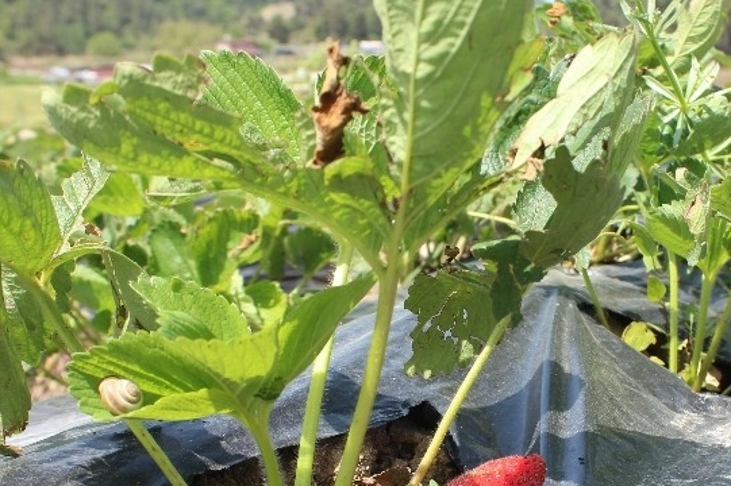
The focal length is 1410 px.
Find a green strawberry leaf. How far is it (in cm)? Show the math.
Pixel: (214, 358)
Edges: (73, 396), (365, 293)
Span in pixels = √((365 − 73)² + (396 − 293)²) = 310 px
Actual span ≈ 7.6 cm
Depth = focal length × actual span / span in pixels = 1410 × 7.6 / 310 = 34.6 cm
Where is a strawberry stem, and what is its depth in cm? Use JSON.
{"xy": [311, 428], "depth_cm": 38.6}
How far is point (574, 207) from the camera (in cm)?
36.3
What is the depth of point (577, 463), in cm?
44.8
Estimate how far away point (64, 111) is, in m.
0.328
